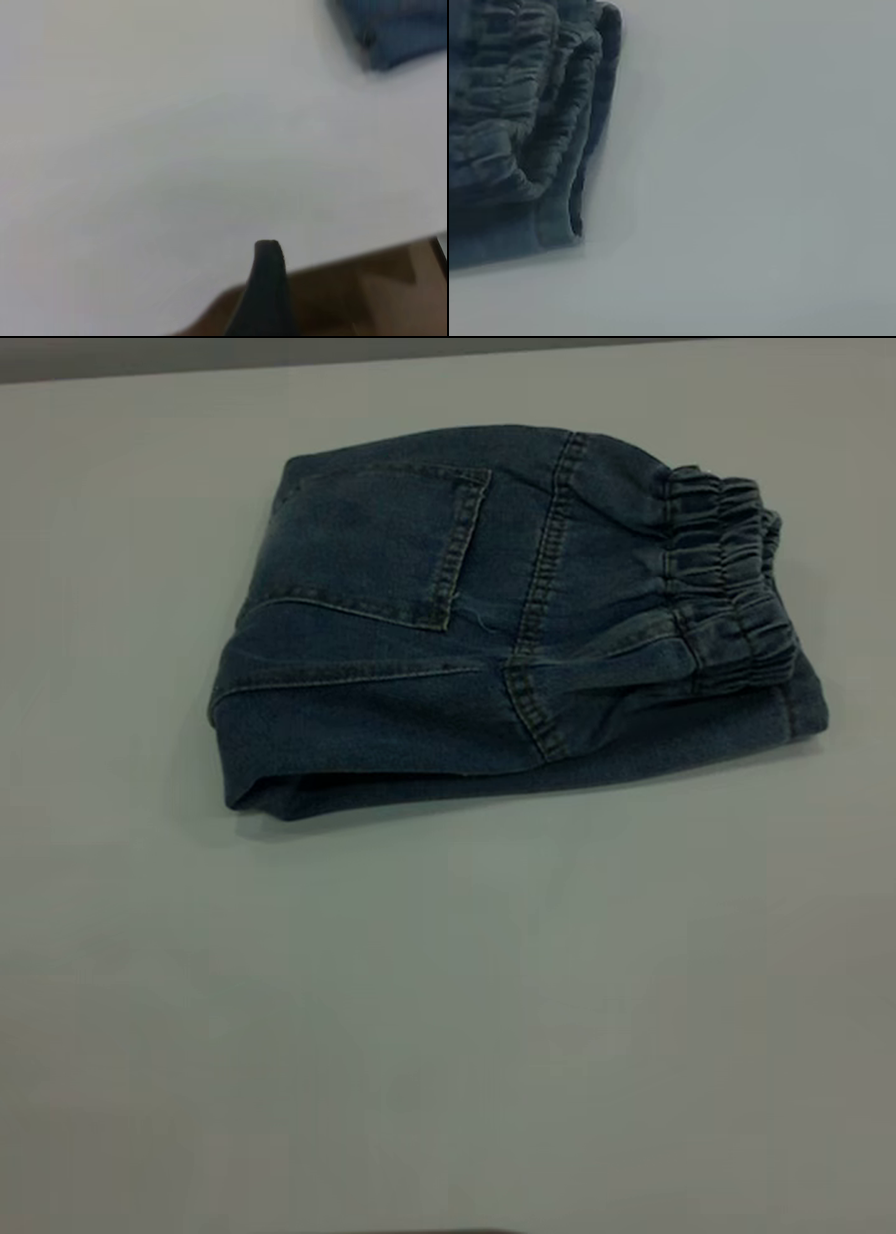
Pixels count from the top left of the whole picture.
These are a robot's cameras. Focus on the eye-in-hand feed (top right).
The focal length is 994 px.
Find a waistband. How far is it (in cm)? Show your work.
Pixel: (539, 94)
Edge pixels: (460, 84), (604, 116)
Span in the image = sqrt((604 - 460)**2 + (116 - 84)**2) = 148 px
Actual span ~ 7.7 cm
Depth = focal length * actual span / span in the image = 994 * 7.7 / 148 = 51.7 cm
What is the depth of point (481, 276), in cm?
48.9
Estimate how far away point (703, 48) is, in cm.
56.9
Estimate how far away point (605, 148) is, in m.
0.532
